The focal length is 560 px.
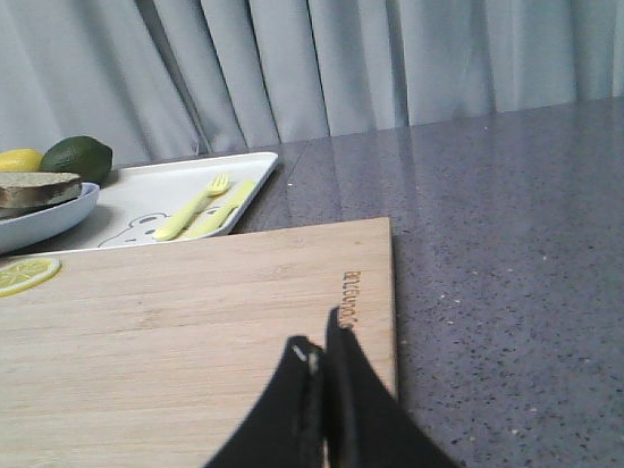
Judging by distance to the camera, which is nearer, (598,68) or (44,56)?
(598,68)

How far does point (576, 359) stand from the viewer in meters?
0.259

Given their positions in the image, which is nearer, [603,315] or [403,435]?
[403,435]

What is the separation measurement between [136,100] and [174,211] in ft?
0.980

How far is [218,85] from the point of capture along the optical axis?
75.9 centimetres

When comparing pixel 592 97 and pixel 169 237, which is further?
pixel 592 97

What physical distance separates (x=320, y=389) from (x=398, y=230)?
34.5 centimetres

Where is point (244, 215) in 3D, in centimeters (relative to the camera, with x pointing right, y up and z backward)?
(-6.3, 1.8, -52.2)

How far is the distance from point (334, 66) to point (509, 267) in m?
0.459

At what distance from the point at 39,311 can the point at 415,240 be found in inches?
10.19

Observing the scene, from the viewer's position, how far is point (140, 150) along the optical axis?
0.806m

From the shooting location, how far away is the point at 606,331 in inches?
10.81

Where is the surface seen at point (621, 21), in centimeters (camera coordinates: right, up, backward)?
(35.7, 24.6, -64.7)

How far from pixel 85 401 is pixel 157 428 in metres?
0.048

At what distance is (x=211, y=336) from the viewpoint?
300 millimetres

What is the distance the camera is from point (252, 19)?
0.729 metres

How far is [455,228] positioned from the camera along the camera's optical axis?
0.414 metres

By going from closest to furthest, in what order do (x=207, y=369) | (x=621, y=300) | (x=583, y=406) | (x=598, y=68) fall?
(x=583, y=406), (x=207, y=369), (x=621, y=300), (x=598, y=68)

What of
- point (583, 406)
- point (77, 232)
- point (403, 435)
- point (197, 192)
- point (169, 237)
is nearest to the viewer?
point (403, 435)

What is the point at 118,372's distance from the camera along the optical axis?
0.931 ft

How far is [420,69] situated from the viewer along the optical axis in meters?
0.710

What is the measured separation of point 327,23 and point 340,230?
15.76 inches

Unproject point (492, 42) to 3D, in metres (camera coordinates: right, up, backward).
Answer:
(0.223, 0.236, -0.689)
